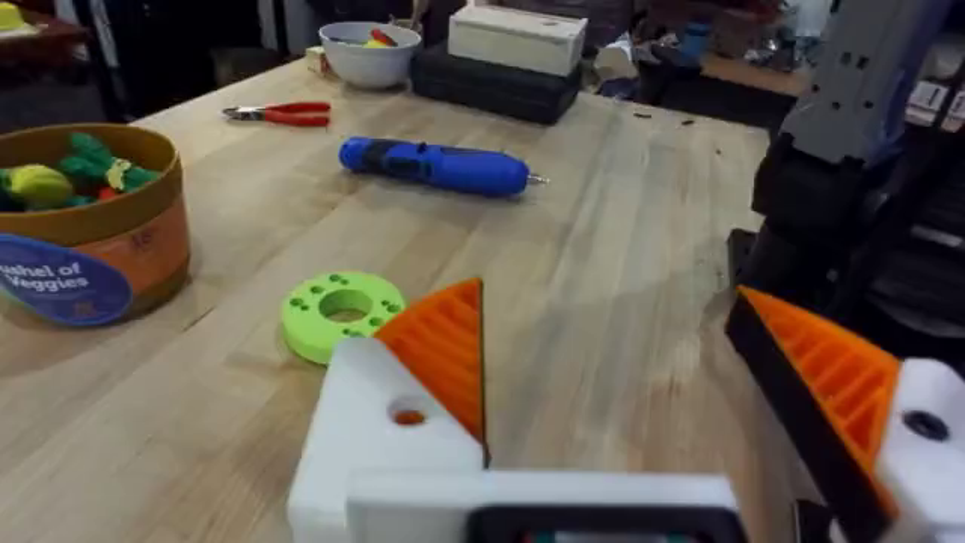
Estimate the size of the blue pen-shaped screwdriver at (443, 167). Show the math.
Actual span ≈ 23.3 cm
Edges: (339, 156), (546, 179)
Apparent span = √((546 - 339)² + (179 - 156)²) = 208 px
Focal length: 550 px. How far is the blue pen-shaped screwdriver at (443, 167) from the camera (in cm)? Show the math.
Distance from the camera = focal length × actual span / apparent span = 550 × 23.3 / 208 = 61.6 cm
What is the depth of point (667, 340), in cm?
43.3
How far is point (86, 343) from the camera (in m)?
0.370
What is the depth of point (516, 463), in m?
0.328
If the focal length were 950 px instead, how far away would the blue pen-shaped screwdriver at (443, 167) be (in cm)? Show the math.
Distance from the camera = focal length × actual span / apparent span = 950 × 23.3 / 208 = 106.4 cm
